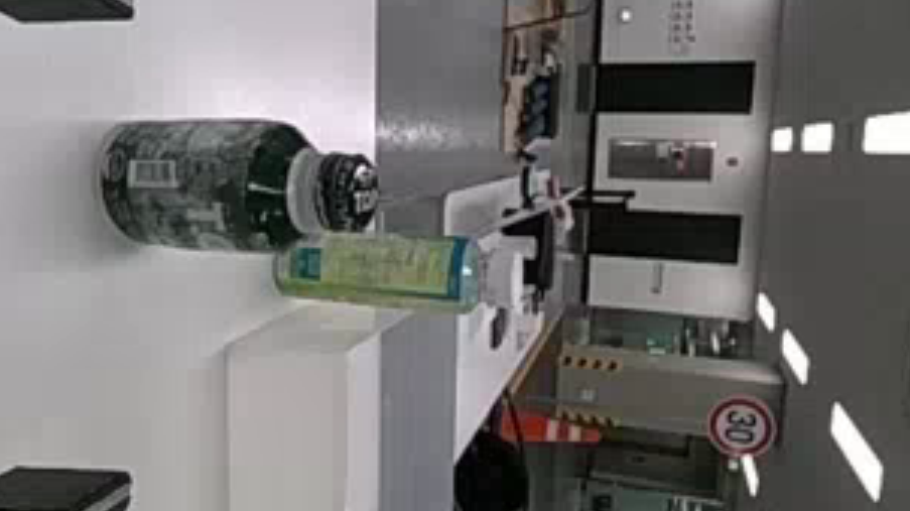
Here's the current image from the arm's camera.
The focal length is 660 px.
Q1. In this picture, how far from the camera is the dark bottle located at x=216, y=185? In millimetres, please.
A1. Approximately 303mm

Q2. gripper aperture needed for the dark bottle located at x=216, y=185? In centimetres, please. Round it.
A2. Approximately 6cm

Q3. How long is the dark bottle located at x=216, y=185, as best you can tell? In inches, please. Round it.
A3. Approximately 5in

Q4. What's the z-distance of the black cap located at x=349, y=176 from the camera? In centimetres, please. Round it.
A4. Approximately 30cm

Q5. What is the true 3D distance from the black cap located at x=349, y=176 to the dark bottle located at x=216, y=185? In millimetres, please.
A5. Approximately 62mm

